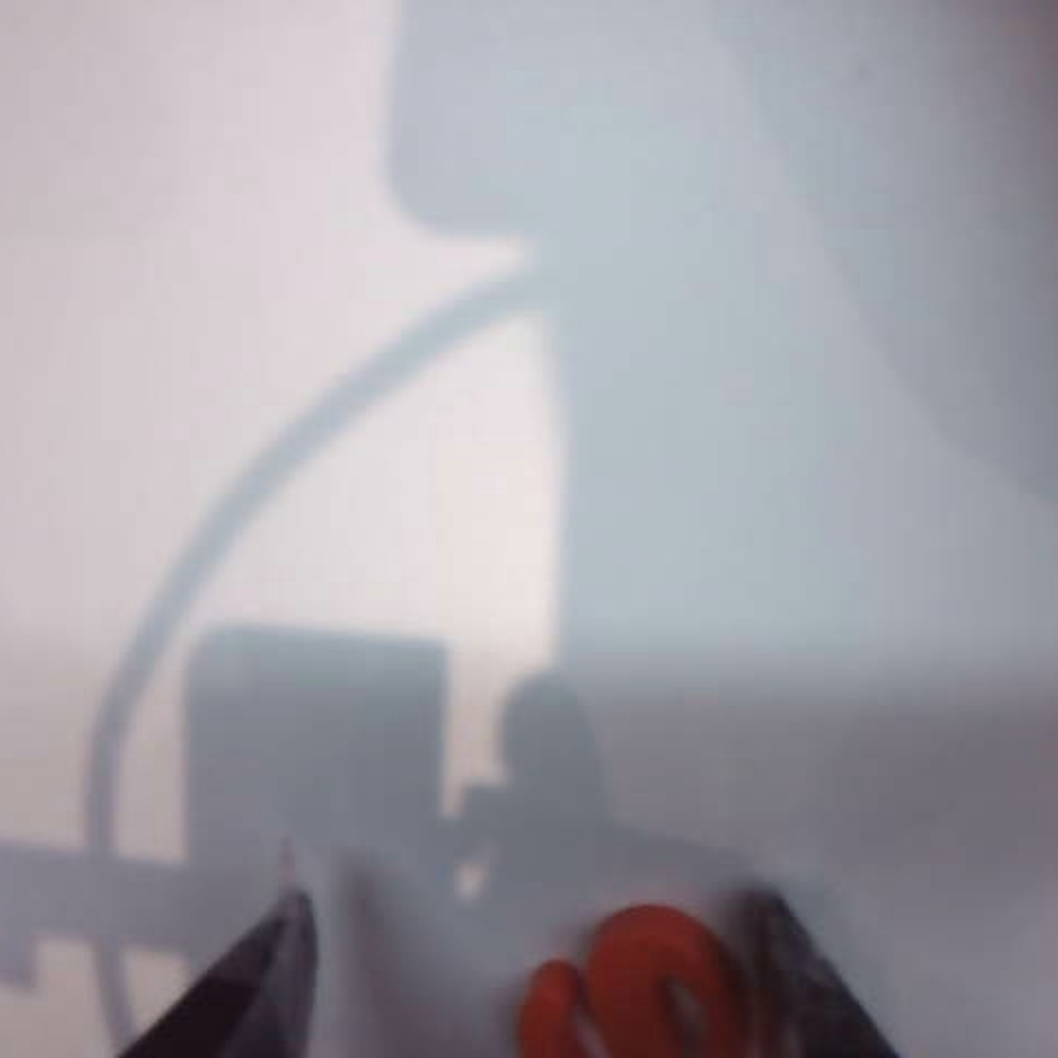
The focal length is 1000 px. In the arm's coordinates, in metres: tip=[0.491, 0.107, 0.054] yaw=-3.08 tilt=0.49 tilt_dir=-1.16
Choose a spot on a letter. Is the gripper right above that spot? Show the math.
Letter: at (624, 995)
Going straight down, the gripper lands at: (561, 867)
Offset right in the picture ≈ 0.007 m
Offset up in the picture ≈ -0.011 m
Picture right, in the arm's axes = (cos(yaw), sin(yaw)) = (cos(-3.08), sin(-3.08)) = (-0.998, -0.062)
Picture up, in the arm's axes = (-sin(yaw), cos(yaw)) = (0.062, -0.998)
Move = offset right · picture right + offset up · picture up = 0.007 · (-0.998, -0.062) + (-0.011) · (0.062, -0.998) = (-0.008, 0.011) m
Goal = tip + move = (0.491, 0.107) + (-0.008, 0.011) = (0.483, 0.118) m
Length of the move = √((-0.008)² + 0.011²) = 0.014 m
Lined up (within 0.02 m)? 0.014 < 0.02, so yes
